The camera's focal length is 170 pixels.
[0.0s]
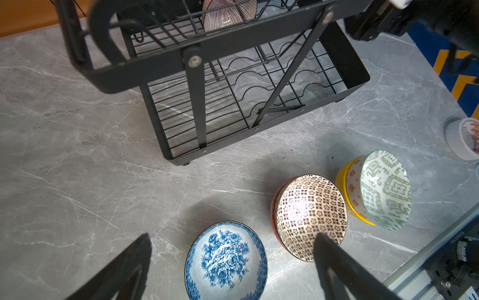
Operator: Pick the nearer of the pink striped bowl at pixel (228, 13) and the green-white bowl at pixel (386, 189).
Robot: the green-white bowl
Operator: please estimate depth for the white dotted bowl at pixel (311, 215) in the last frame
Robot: ~303 millimeters
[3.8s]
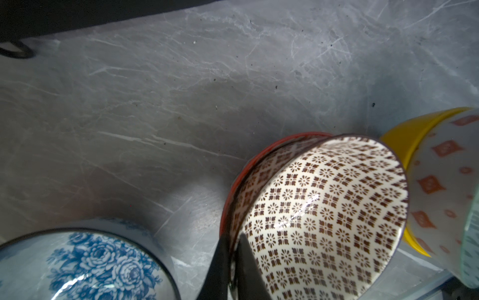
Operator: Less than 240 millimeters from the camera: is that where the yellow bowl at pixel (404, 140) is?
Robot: yes
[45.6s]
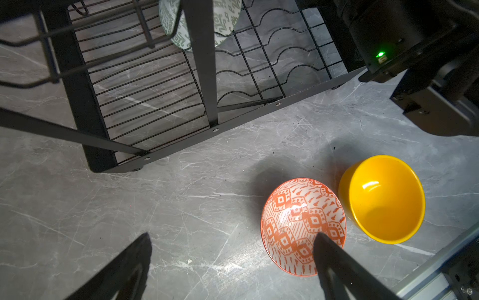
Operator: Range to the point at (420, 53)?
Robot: ~139 millimeters
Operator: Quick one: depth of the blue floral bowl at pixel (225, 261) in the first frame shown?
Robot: ~282 millimeters
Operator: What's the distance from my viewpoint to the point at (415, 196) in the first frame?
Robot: ~363 millimeters
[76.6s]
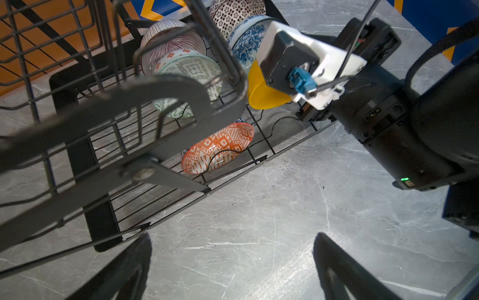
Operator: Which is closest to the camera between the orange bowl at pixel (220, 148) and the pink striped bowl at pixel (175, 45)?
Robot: the pink striped bowl
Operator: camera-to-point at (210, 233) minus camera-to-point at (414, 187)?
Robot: ~137 millimeters
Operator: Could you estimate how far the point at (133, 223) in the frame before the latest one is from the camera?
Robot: ~258 millimeters
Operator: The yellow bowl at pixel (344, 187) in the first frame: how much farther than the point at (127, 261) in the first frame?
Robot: ~218 millimeters
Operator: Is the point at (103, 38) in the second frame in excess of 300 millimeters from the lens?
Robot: no
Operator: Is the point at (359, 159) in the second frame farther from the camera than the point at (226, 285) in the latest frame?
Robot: no
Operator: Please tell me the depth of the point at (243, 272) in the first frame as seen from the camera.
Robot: ~275 millimeters
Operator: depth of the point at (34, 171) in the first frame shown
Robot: ~285 millimeters
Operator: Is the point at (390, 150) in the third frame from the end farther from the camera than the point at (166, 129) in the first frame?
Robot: no
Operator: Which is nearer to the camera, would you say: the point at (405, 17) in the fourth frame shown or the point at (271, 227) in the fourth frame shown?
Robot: the point at (271, 227) in the fourth frame shown
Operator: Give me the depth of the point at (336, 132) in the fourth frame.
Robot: ~329 millimeters
